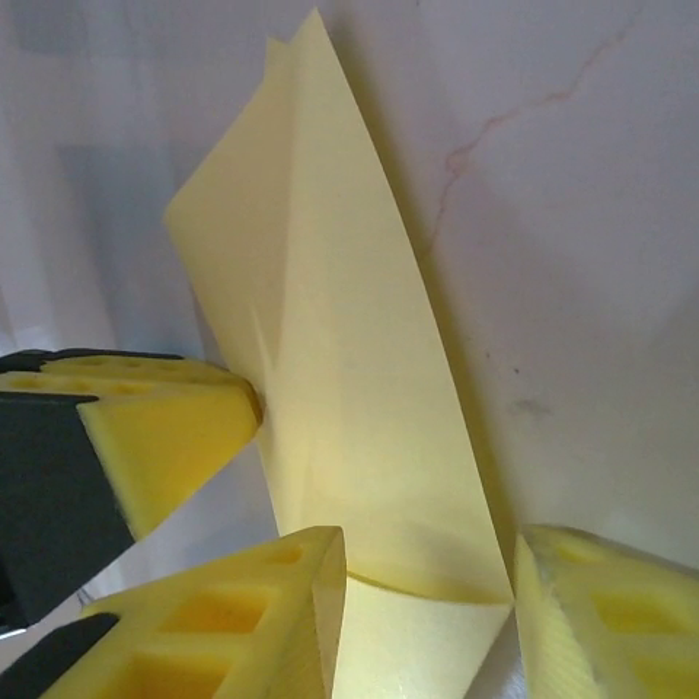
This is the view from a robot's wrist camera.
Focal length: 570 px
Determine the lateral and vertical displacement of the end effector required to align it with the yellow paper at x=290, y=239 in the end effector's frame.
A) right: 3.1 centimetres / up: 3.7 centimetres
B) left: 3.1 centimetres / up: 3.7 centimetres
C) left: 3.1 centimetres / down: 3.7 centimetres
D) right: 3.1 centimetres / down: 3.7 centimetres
B
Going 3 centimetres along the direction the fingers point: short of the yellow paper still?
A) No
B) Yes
B
